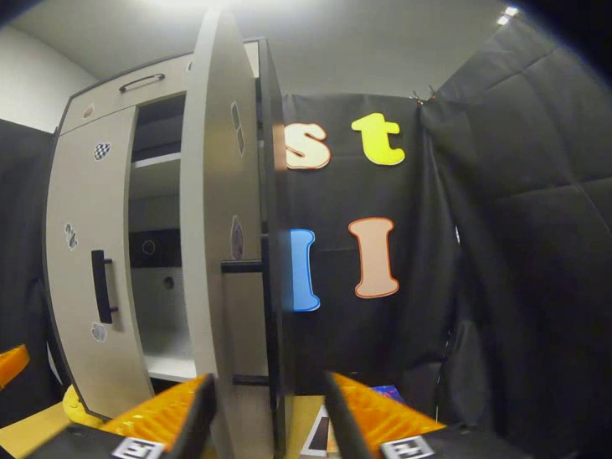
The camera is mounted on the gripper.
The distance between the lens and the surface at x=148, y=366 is 397 millimetres.
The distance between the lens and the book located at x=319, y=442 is 455 millimetres.
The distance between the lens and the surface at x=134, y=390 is 338 millimetres.
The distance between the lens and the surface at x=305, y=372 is 855 millimetres.
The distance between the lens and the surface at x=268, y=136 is 372 millimetres.
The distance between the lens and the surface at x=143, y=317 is 631 millimetres.
